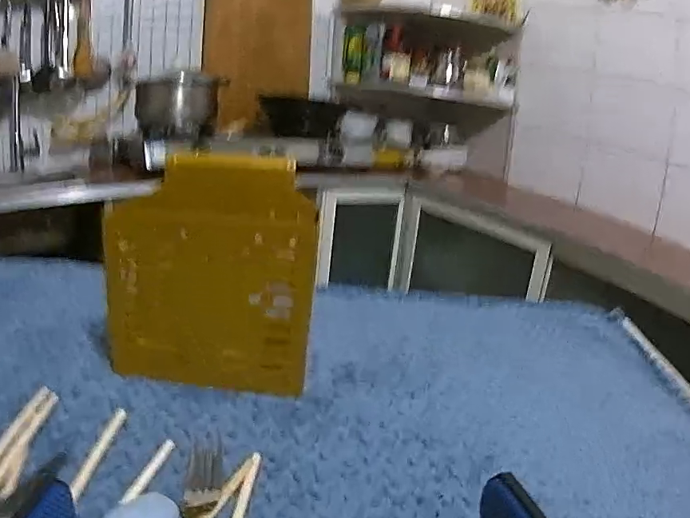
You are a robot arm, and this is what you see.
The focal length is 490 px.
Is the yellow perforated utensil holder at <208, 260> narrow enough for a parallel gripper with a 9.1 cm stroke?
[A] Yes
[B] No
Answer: B
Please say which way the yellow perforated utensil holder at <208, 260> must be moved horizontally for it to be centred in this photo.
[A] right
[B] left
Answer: A
